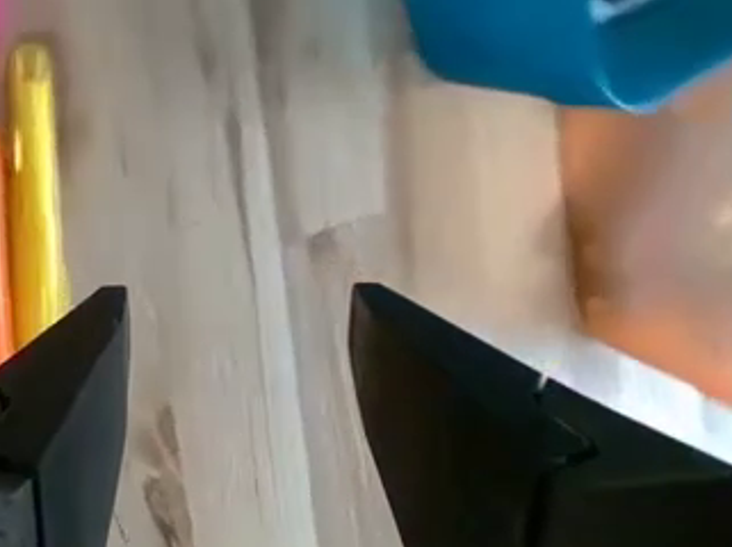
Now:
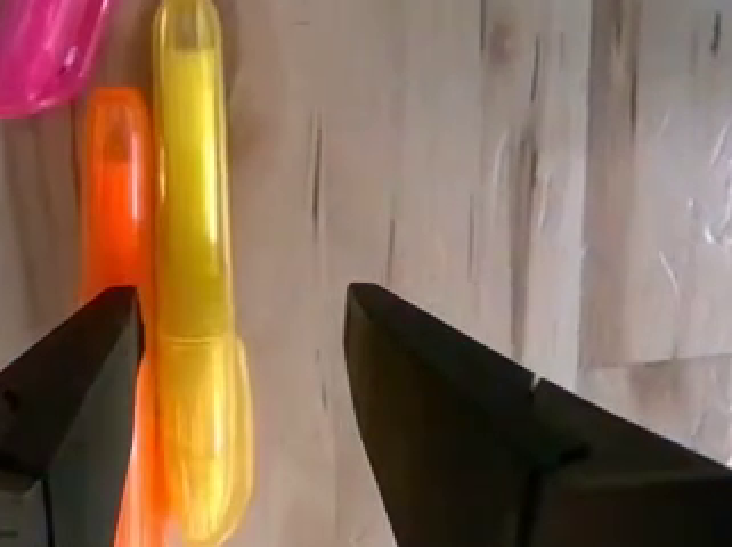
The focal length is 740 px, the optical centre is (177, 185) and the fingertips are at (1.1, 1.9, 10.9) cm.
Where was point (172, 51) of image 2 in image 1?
[23, 82]
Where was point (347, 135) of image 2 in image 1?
[133, 122]
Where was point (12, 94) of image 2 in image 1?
out of view
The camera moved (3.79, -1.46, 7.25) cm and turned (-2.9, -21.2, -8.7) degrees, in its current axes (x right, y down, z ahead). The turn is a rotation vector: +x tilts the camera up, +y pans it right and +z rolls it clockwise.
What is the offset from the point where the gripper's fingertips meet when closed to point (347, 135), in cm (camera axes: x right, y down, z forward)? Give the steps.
In image 1: (133, 122)
Lens distortion: small
Without the rotation = (133, 122) rotated by (2.9, 21.2, 8.7) degrees = (428, 95)
Shift in x = 428 - 347 = 81 px
Pixels from centre = 428 - 177 = 251 px
Depth = (focal length · move right - pixels from centre · move ahead) / shift = (740 · 3.79 - 251 · 7.25) / 81 = (2804.6 - 1819.75) / 81 = 984.85 / 81 = 12.2 cm
Right of the camera = (x - centre x) · depth / focal length = (347 - 177) · 12.2 / 740 = 2.8 cm
Down from the camera = (y - centre y) · depth / focal length = (135 - 185) · 12.2 / 740 = -0.8 cm
Offset = (right, down, depth) - fingertips = (2.8, -0.8, 12.2) - (1.1, 1.9, 10.9) = (1.7, -2.7, 1.3) cm
Between the fingers? no
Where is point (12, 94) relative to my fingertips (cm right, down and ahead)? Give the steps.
In image 1: out of view, so can't triangulate
Depth ≈ 10.6 cm
Right of the camera = (x - centre x) · depth / focal length = (12 - 177) · 10.6 / 740 = -2.4 cm
Down from the camera = (y - centre y) · depth / focal length = (94 - 185) · 10.6 / 740 = -1.3 cm
Offset = (right, down, depth) - fingertips = (-2.4, -1.3, 10.6) - (1.1, 1.9, 10.9) = (-3.5, -3.2, -0.3) cm
Between the fingers? no
